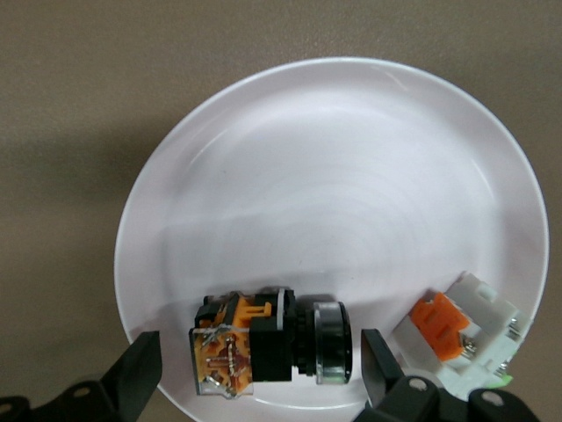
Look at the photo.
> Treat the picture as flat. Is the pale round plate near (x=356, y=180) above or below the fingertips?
above
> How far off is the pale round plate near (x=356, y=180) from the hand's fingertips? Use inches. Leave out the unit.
3.4
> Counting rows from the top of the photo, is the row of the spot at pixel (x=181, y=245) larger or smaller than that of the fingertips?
smaller
